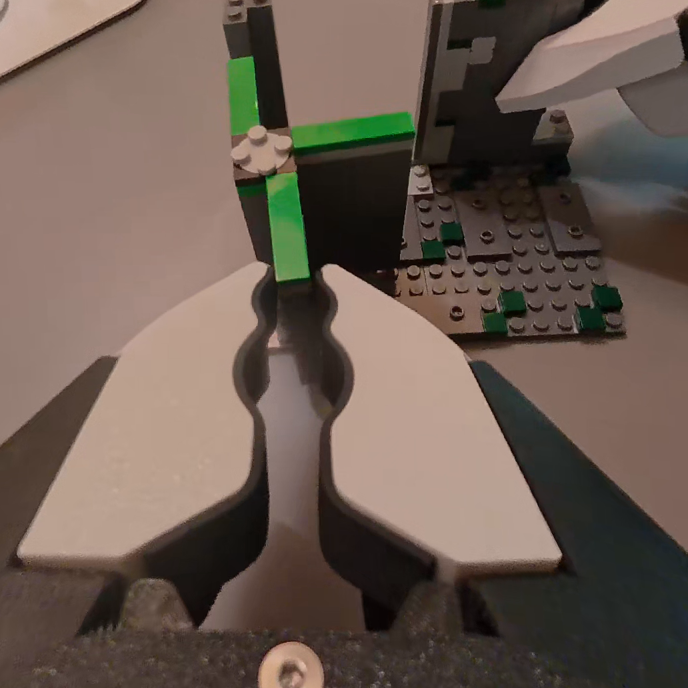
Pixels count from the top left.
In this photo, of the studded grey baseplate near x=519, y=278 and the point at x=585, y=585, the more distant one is the studded grey baseplate near x=519, y=278.
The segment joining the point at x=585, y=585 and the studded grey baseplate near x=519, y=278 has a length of 14.9 cm.
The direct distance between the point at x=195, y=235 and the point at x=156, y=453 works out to 15.9 cm.
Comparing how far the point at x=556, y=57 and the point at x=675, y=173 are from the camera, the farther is the point at x=675, y=173.
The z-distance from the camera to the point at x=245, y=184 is 13.7 cm.
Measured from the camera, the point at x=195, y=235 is 21.7 cm away.
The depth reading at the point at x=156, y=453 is 7.5 cm.
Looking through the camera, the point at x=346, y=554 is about 7.5 cm away.
